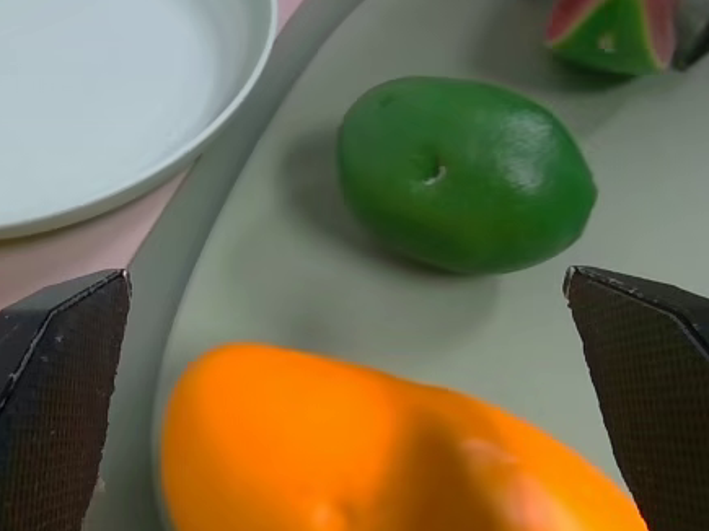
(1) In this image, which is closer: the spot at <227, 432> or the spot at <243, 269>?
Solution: the spot at <227, 432>
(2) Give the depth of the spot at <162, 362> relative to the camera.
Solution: 16.6 centimeters
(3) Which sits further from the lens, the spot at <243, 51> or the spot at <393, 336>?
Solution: the spot at <243, 51>
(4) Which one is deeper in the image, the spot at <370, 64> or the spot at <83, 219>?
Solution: the spot at <370, 64>
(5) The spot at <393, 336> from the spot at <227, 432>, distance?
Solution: 7.5 centimeters
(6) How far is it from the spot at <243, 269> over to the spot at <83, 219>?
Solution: 5.0 centimeters
